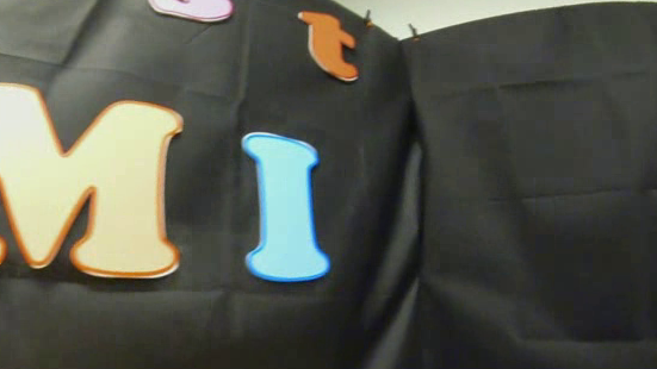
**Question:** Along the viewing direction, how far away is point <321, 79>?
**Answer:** Around 88.1 centimetres.

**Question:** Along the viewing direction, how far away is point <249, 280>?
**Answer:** Around 56.5 centimetres.

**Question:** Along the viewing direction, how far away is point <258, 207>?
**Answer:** Around 63.1 centimetres.

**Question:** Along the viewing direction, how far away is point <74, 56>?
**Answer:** Around 49.0 centimetres.

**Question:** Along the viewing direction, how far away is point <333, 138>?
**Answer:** Around 82.8 centimetres.

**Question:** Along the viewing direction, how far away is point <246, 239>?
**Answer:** Around 58.9 centimetres.

